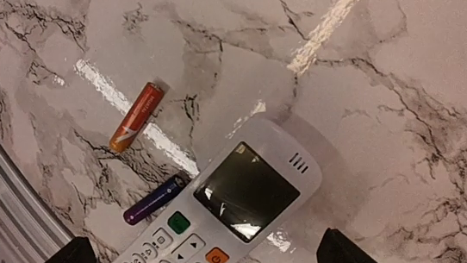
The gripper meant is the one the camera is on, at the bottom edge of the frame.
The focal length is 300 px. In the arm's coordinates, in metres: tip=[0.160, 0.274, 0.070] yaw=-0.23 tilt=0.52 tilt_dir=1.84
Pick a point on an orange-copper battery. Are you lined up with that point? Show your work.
Orange-copper battery: pixel (147, 101)
Where the gripper would land: (228, 211)
Offset right in the image ≈ -0.045 m
Offset up in the image ≈ 0.051 m
Image right, in the arm's axes = (cos(yaw), sin(yaw)) = (cos(-0.23), sin(-0.23)) = (0.974, -0.228)
Image up, in the arm's axes = (-sin(yaw), cos(yaw)) = (0.228, 0.974)
Move = offset right × image right + offset up × image up = -0.045 × (0.974, -0.228) + 0.051 × (0.228, 0.974) = (-0.032, 0.060) m
New position = tip + move = (0.160, 0.274) + (-0.032, 0.060) = (0.128, 0.334) m
Distance to move = √((-0.032)² + 0.060²) = 0.068 m
Lined up (within 0.02 m)? 0.068 ≥ 0.02, so no
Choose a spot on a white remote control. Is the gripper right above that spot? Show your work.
White remote control: pixel (264, 174)
Where the gripper would land: (228, 211)
Offset right in the image ≈ 0.016 m
Offset up in the image ≈ 0.018 m
Image right, in the arm's axes = (cos(yaw), sin(yaw)) = (cos(-0.23), sin(-0.23)) = (0.974, -0.228)
Image up, in the arm's axes = (-sin(yaw), cos(yaw)) = (0.228, 0.974)
Move = offset right × image right + offset up × image up = 0.016 × (0.974, -0.228) + 0.018 × (0.228, 0.974) = (0.020, 0.014) m
New position = tip + move = (0.160, 0.274) + (0.020, 0.014) = (0.180, 0.288) m
Distance to move = √(0.020² + 0.014²) = 0.024 m
Lined up (within 0.02 m)? 0.024 ≥ 0.02, so no
